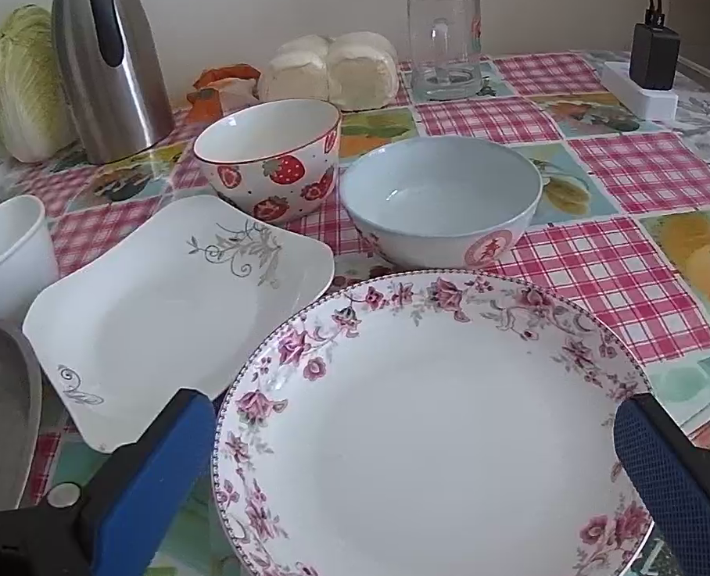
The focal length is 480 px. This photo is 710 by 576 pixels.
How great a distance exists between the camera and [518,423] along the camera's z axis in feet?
0.638

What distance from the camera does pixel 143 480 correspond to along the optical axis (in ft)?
0.253

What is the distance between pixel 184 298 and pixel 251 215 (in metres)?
0.078

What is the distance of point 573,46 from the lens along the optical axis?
62.7 cm

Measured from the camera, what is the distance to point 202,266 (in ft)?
1.012

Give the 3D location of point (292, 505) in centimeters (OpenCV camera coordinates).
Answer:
(-2.7, 8.7, 17.9)

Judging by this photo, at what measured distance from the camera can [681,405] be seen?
18.5cm

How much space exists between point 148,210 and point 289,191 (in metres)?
0.157

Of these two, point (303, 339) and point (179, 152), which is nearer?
point (303, 339)

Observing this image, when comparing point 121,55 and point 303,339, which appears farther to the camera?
point 121,55

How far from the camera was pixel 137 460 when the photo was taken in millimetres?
80

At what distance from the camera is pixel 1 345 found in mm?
249

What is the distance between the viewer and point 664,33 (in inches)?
13.97

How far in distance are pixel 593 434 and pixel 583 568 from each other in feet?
0.208

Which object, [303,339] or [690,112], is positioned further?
[690,112]

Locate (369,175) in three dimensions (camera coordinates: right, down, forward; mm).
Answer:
(8, -68, 286)

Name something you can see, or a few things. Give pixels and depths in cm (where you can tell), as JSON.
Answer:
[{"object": "glass mug", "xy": [446, 45]}, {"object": "charger", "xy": [649, 68], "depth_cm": 38.1}, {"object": "round floral plate", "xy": [433, 468], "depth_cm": 18.6}]

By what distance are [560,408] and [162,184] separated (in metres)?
0.391
